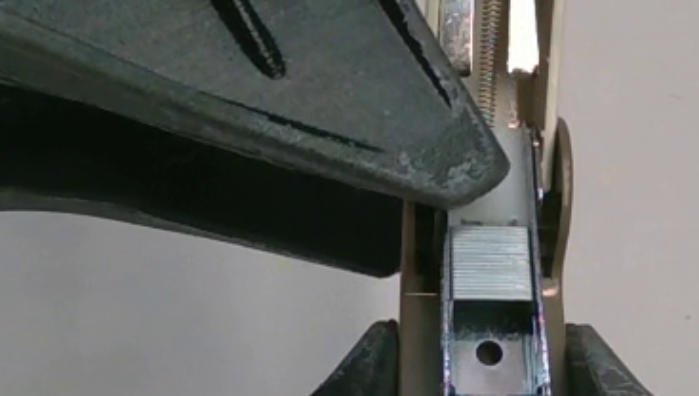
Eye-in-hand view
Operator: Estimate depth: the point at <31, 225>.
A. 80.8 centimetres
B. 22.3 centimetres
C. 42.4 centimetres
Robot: C. 42.4 centimetres
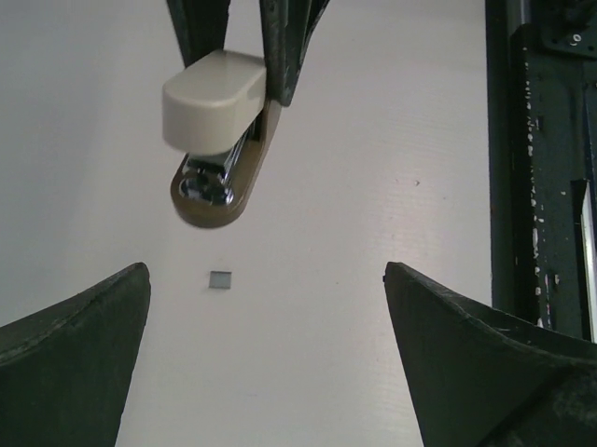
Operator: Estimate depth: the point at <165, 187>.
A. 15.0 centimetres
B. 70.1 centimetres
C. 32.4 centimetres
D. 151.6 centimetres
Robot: C. 32.4 centimetres
